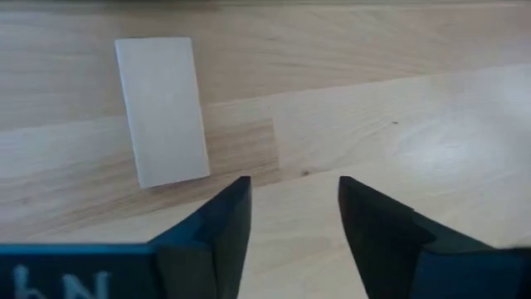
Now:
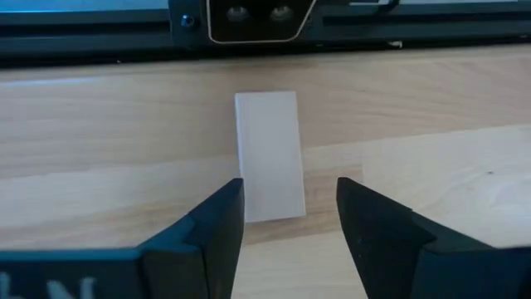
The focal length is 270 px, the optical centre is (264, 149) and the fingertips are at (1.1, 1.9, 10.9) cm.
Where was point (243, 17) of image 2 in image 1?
out of view
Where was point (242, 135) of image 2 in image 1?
[127, 91]
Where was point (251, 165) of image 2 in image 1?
[142, 127]
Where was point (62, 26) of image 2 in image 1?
out of view
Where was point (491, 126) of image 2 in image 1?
[398, 78]
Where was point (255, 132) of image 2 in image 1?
[144, 87]
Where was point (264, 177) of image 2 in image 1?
[158, 139]
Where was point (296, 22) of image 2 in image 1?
out of view
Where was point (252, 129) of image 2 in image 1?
[139, 83]
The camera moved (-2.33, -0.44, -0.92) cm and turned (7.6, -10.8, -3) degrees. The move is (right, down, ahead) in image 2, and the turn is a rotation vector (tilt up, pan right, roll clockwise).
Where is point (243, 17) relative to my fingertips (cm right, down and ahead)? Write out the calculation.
In image 1: out of view, so can't triangulate
Estimated depth ≈ 11.1 cm
Right of the camera = (x - centre x) * depth / focal length = (243 - 264) * 11.1 / 270 = -0.9 cm
Down from the camera = (y - centre y) * depth / focal length = (17 - 149) * 11.1 / 270 = -5.4 cm
Offset = (right, down, depth) - fingertips = (-0.9, -5.4, 11.1) - (1.1, 1.9, 10.9) = (-2.0, -7.3, 0.2) cm
If I closed now, would that point be between the fingertips? no
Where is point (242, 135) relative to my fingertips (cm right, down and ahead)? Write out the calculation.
In image 1: (127, 91)
Lens distortion: small
Corrected for the turn = (127, 91) rotated by (-7.6, 10.8, 3) degrees = (190, 125)
Disparity in x = 190 - 242 = -52 px
Pixels from centre = 190 - 264 = -74 px
Depth = (focal length * move right - pixels from centre * move ahead) / disparity = (270 * (-2.33) - (-74) * (-0.92)) / (-52) = (-629.1 - 68.08) / (-52) = -697.18 / (-52) = 13.4 cm
Right of the camera = (x - centre x) * depth / focal length = (242 - 264) * 13.4 / 270 = -1.1 cm
Down from the camera = (y - centre y) * depth / focal length = (135 - 149) * 13.4 / 270 = -0.7 cm
Offset = (right, down, depth) - fingertips = (-1.1, -0.7, 13.4) - (1.1, 1.9, 10.9) = (-2.2, -2.6, 2.5) cm
If I closed now, would that point be between the fingertips? no
